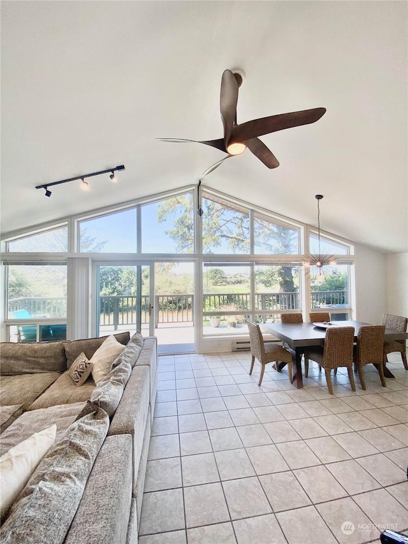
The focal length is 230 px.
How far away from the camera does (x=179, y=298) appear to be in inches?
221

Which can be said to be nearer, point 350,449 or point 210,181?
point 350,449

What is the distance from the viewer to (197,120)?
2.68m

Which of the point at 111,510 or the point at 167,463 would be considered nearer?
the point at 111,510

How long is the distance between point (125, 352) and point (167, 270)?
2.64 metres

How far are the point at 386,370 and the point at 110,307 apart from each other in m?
4.78

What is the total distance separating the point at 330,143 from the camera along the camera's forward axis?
2.59 meters

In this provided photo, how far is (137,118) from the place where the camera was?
2.31 metres

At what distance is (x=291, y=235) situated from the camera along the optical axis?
5180mm

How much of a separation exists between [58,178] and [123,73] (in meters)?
1.77

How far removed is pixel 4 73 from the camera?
1502 mm

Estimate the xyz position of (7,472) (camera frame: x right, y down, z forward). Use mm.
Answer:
(-727, 742, 862)

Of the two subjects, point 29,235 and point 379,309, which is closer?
point 29,235

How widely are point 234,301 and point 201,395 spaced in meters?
2.27

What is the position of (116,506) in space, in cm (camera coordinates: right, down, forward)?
(-31, 83, 83)

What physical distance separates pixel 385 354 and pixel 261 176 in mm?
3279

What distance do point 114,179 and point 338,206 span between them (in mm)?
3555

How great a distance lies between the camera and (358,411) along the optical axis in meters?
2.57

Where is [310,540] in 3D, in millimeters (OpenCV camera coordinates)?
(608, 1528, 1324)

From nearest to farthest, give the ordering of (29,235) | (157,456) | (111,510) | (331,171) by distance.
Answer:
1. (111,510)
2. (157,456)
3. (331,171)
4. (29,235)

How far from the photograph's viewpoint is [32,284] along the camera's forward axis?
4.35 meters

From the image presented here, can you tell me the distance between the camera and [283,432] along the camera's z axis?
2.24 metres

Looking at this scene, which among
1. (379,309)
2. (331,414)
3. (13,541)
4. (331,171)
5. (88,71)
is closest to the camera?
(13,541)
